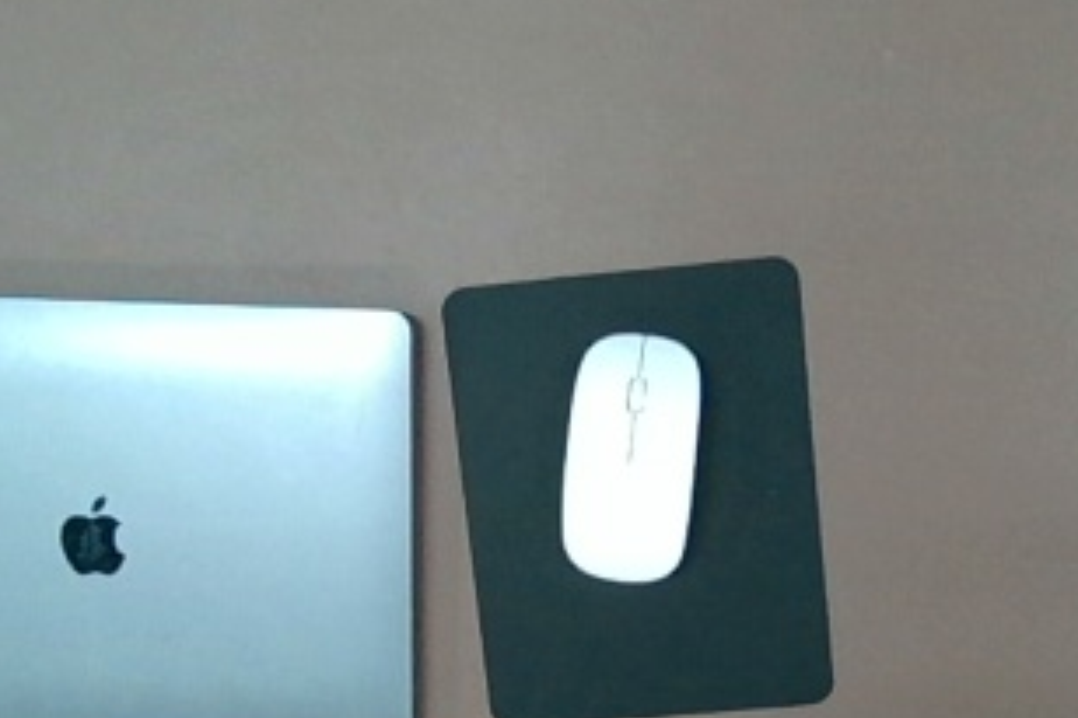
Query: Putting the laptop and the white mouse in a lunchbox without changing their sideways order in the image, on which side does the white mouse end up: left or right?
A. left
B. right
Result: B. right
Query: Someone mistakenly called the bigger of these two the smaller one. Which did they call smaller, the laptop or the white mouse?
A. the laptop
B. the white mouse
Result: A. the laptop
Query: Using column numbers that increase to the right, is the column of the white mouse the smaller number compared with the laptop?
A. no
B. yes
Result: A. no
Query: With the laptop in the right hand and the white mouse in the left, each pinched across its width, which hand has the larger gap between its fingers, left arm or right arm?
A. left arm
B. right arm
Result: B. right arm
